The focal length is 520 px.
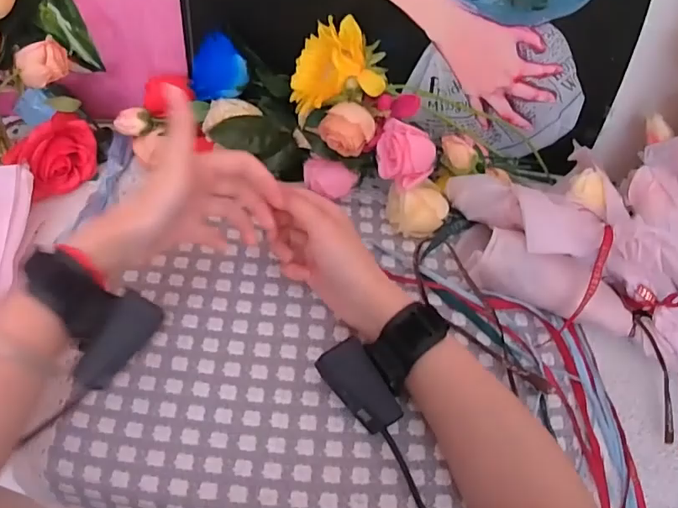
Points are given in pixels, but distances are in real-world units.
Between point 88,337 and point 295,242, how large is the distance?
193 mm

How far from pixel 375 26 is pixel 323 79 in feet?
0.270

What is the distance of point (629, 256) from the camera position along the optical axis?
39.4 cm

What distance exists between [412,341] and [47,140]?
380 millimetres

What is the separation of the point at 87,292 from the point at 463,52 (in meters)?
0.400

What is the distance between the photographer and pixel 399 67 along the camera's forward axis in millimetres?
487

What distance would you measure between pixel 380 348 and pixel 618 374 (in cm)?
24.9

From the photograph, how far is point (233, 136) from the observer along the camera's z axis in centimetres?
45.8

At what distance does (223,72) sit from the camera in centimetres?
44.9

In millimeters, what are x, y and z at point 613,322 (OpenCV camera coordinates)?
(256, 64, 422)

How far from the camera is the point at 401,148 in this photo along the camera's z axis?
0.437 m

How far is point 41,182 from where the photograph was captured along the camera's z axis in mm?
435

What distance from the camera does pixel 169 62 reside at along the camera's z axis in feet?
1.577

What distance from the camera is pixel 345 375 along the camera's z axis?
1.177 ft

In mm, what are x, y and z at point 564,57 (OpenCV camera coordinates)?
(241, -190, 465)

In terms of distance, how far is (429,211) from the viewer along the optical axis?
1.514 ft

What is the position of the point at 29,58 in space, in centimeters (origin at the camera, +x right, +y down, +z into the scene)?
(-25.4, -16.7, 35.4)

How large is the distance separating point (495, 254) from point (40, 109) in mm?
468
